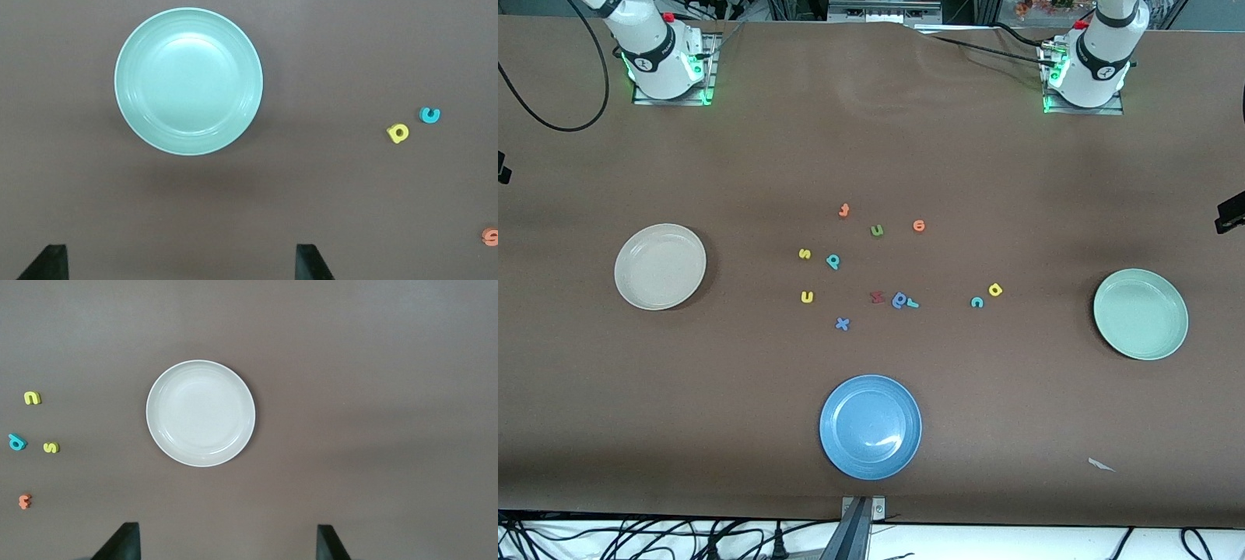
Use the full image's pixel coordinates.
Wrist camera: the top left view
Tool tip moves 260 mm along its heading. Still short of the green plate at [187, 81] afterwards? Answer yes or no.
Yes.
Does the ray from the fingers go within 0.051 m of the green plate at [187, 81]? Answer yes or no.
No.
